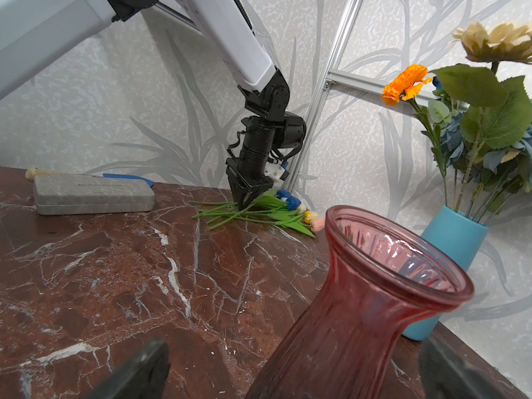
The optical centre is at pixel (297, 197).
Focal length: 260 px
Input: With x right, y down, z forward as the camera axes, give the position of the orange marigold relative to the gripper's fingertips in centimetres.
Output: (19.3, -24.1, 30.8)
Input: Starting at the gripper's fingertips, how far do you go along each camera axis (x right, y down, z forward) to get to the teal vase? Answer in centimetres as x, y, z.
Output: (25.3, -0.8, 30.2)
